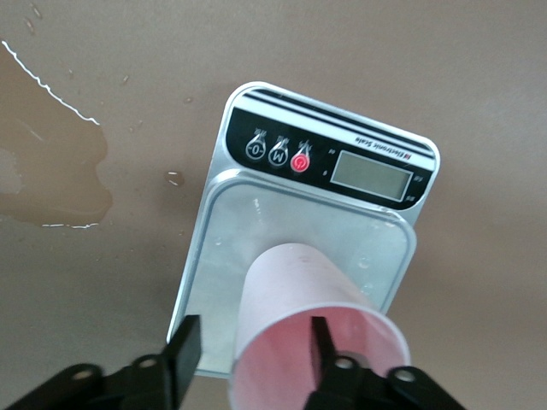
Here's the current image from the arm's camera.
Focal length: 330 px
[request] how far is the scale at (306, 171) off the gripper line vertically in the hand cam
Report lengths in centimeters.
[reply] up by 8.2cm
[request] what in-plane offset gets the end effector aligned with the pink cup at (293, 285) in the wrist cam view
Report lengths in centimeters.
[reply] right by 1.9cm, up by 2.5cm
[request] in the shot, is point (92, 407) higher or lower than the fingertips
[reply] lower
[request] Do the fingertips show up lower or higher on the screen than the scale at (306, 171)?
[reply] lower
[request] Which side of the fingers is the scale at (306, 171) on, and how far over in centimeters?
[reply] right by 3.0cm
